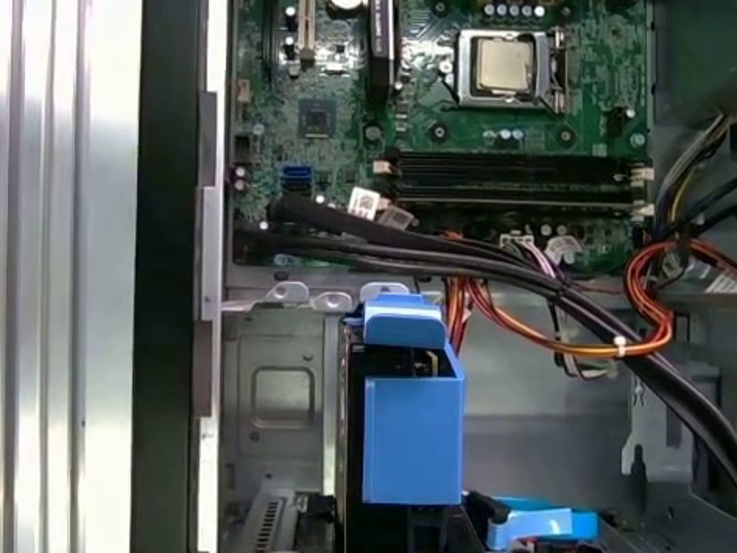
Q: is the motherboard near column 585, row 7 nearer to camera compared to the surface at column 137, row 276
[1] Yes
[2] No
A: 2
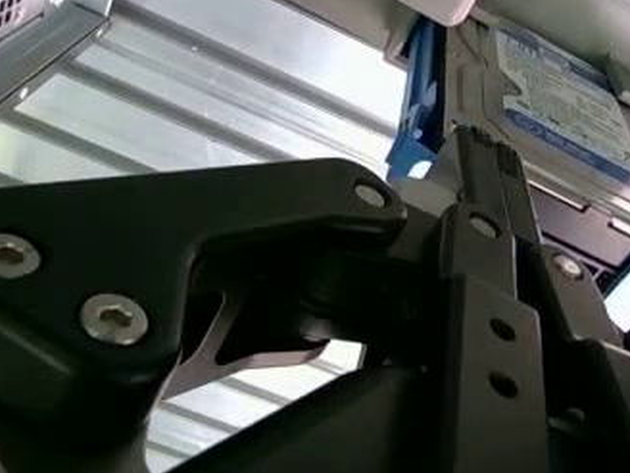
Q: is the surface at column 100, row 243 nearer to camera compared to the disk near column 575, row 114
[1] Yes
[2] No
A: 1
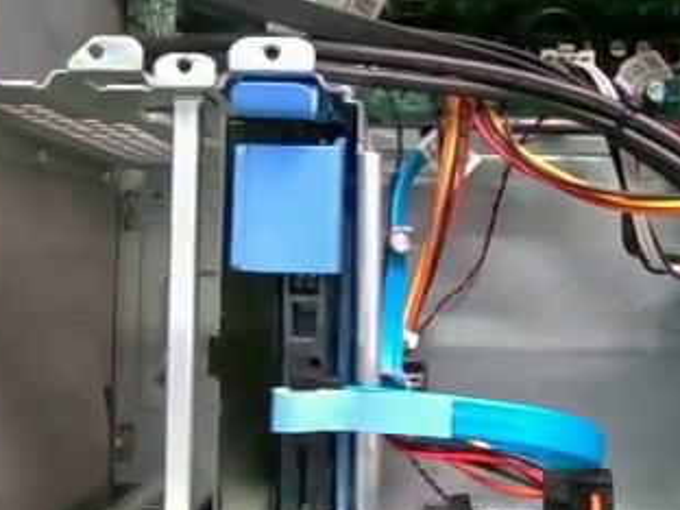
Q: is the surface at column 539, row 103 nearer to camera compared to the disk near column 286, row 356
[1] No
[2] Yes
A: 1
